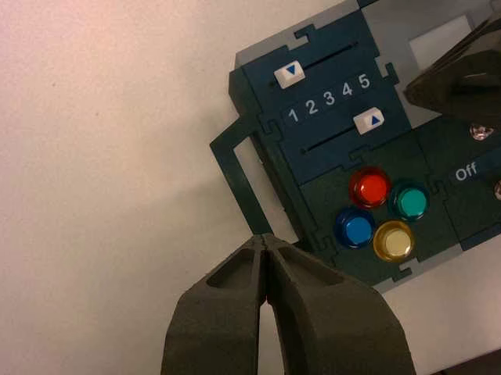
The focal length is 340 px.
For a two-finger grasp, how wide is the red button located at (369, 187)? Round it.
My estimate is 3 centimeters.
